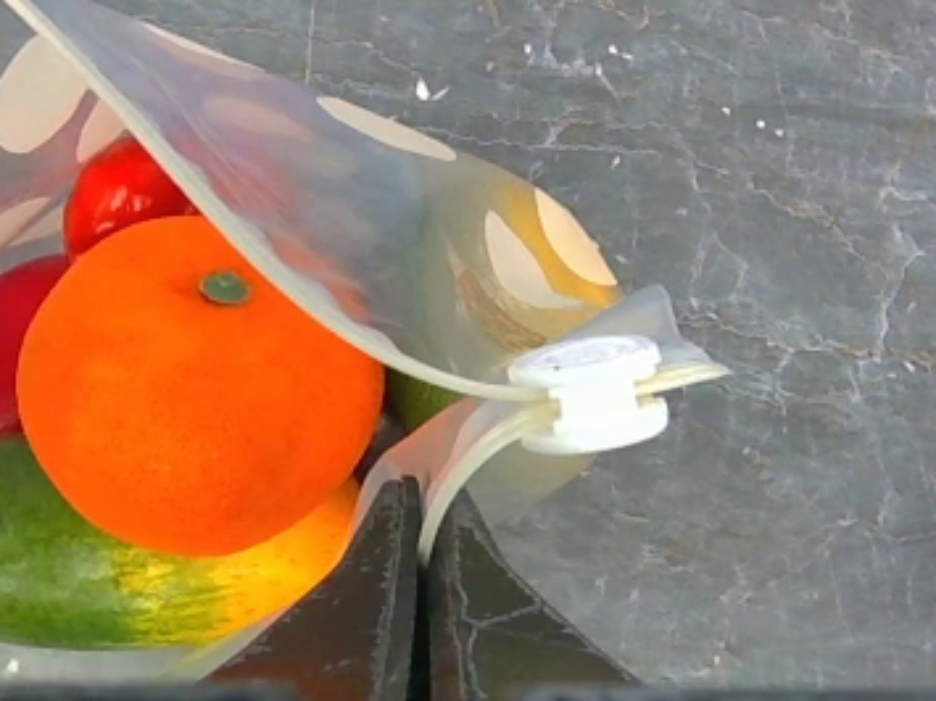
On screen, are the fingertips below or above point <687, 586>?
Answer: above
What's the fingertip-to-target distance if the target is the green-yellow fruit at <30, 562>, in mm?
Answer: 129mm
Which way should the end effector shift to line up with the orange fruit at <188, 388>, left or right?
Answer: left
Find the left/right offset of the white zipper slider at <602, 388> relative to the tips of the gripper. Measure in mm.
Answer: right: 18mm
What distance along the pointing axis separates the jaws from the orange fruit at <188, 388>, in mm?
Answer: 44mm
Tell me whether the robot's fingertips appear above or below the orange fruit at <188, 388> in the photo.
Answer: below
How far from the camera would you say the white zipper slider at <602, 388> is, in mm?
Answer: 104mm
